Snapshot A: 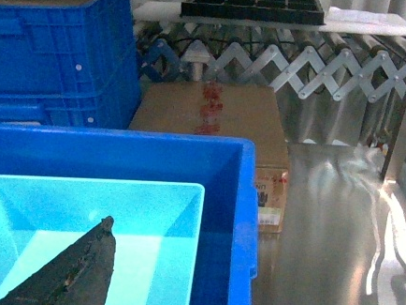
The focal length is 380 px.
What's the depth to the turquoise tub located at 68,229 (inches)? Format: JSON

{"result_in": 23.7}

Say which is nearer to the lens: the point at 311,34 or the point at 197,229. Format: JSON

{"result": "point at 197,229"}

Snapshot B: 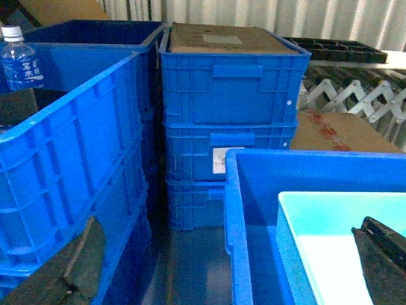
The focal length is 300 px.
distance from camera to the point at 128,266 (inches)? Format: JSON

{"result_in": 24.9}

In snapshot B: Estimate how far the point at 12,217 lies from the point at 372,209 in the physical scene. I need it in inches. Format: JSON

{"result_in": 21.9}

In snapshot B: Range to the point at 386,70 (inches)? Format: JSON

{"result_in": 48.6}

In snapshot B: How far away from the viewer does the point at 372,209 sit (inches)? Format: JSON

{"result_in": 21.6}

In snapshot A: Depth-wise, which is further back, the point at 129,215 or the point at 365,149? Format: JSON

{"result": "point at 365,149"}

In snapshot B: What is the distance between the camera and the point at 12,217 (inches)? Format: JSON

{"result_in": 11.8}

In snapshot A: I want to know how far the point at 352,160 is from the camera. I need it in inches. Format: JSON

{"result_in": 43.4}

